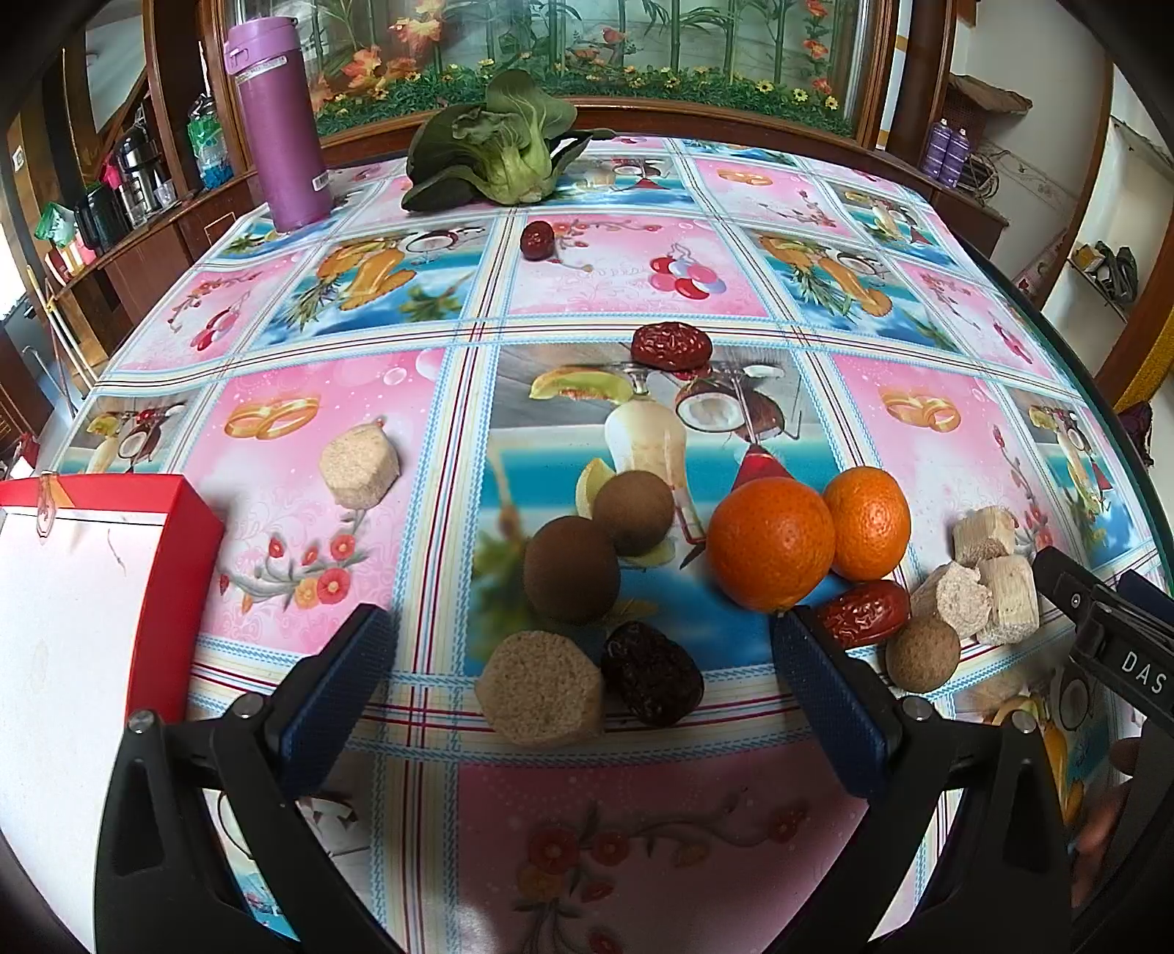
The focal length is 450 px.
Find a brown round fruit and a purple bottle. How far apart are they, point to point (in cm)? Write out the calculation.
Brown round fruit: pixel (569, 568), depth ≈ 10.1 cm
Purple bottle: pixel (295, 170), depth ≈ 25.8 cm
Difference across the image ≈ 37.7 cm
Depth difference = 25.8 - 10.1 = 15.7 cm
Straight-line distance = √(difference across the image² + depth difference²) = √(37.7² + 15.7²) = 40.8 cm
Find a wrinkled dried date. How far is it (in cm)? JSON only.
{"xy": [658, 680], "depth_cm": 9.3}
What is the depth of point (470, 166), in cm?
24.7
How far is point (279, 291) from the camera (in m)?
0.222
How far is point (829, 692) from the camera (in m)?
0.076
